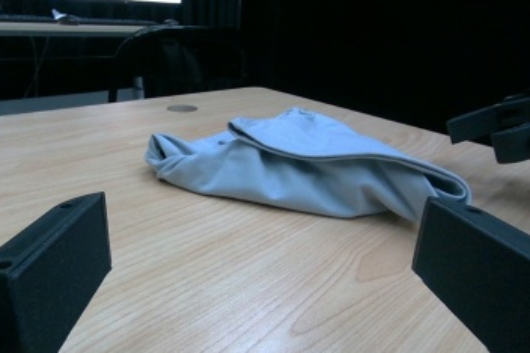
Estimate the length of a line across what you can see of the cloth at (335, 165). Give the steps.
Real size: about 24.2 cm
Edges: (157, 134), (468, 189)
Size in the image = sqrt((468 - 157)^2 + (189 - 134)^2) = 316 px
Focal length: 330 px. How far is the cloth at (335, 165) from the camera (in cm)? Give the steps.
Distance from the camera = focal length * real size / size in the image = 330 * 24.2 / 316 = 25.3 cm
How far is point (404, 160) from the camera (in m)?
0.227
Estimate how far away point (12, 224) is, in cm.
22.4
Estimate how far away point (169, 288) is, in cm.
17.7
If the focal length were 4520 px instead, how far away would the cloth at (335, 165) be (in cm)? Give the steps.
Distance from the camera = focal length * real size / size in the image = 4520 * 24.2 / 316 = 346.2 cm
